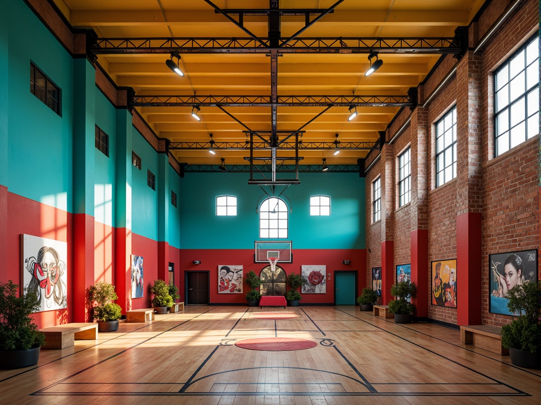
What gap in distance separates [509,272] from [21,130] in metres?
11.9

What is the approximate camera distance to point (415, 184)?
18.3 metres

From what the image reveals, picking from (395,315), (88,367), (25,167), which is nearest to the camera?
(88,367)

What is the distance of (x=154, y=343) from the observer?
12.5 meters

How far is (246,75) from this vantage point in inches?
695

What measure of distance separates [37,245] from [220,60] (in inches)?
343

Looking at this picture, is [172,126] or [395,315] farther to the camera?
[172,126]

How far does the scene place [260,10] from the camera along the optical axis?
474 inches

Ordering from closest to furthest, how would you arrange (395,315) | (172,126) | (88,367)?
(88,367) < (395,315) < (172,126)

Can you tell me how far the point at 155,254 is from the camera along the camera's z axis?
24000 millimetres

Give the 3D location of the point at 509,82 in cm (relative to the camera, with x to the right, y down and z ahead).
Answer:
(606, -305, 1200)

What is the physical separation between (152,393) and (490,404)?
16.1 ft

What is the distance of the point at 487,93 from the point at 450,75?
2.22 meters

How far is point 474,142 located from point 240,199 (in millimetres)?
18739

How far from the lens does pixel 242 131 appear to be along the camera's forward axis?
23688 millimetres

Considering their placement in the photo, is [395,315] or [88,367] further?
[395,315]

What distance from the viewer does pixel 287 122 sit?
2250 cm

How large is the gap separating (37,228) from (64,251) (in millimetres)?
1623

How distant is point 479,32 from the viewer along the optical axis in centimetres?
1318

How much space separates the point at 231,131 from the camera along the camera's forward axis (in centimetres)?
2412

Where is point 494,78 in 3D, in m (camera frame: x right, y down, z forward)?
(6.10, -3.36, 12.88)

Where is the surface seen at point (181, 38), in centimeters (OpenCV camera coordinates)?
(-263, -480, 1389)

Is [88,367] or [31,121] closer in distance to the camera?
[88,367]
